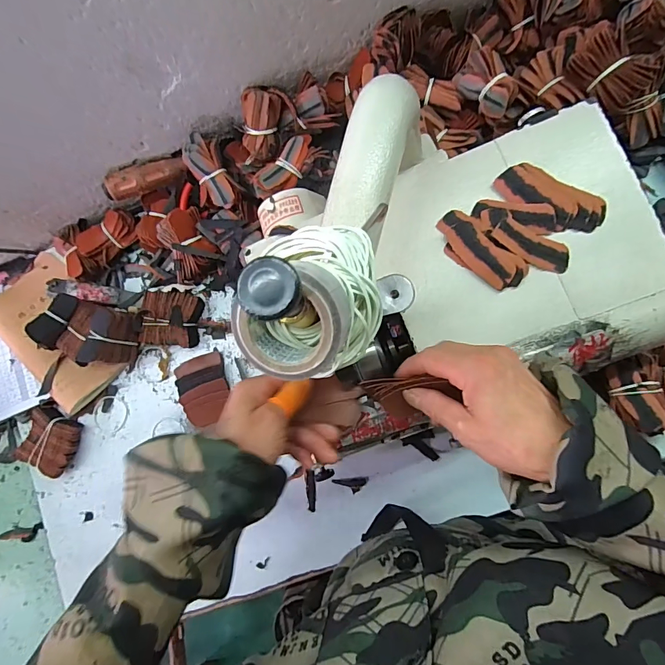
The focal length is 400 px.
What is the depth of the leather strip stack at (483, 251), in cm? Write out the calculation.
Opposite edges: (441, 219), (518, 285)
Physical size ≈ 8.8 cm
Size in the image = √((518 − 441)² + (285 − 219)²) = 101 px
Distance from the camera = focal length × physical size / size in the image = 400 × 8.8 / 101 = 34.9 cm
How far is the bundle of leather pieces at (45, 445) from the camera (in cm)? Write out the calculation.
Opposite edges: (55, 406), (30, 465)
Physical size ≈ 8.8 cm
Size in the image = √((55 − 30)² + (465 − 406)²) = 64 px
Distance from the camera = focal length × physical size / size in the image = 400 × 8.8 / 64 = 55.0 cm
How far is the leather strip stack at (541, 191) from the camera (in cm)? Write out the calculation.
Opposite edges: (500, 174), (602, 223)
Physical size ≈ 9.6 cm
Size in the image = √((602 − 500)² + (223 − 174)²) = 113 px
Distance from the camera = focal length × physical size / size in the image = 400 × 9.6 / 113 = 34.0 cm
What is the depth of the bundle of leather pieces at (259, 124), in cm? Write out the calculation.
Opposite edges: (261, 86), (261, 162)
Physical size ≈ 8.7 cm
Size in the image = 162 − 86 = 76 px
Distance from the camera = focal length × physical size / size in the image = 400 × 8.7 / 76 = 45.8 cm
